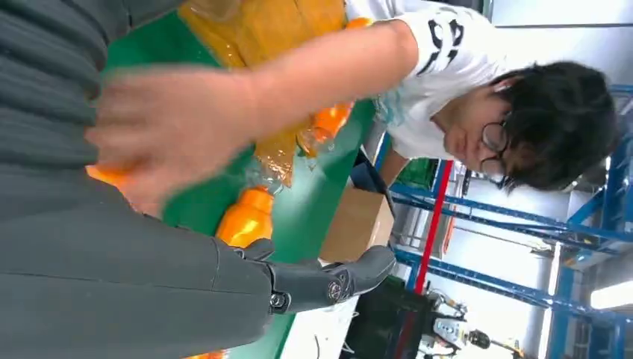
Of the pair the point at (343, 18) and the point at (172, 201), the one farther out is the point at (343, 18).
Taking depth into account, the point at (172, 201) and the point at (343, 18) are 54cm apart.
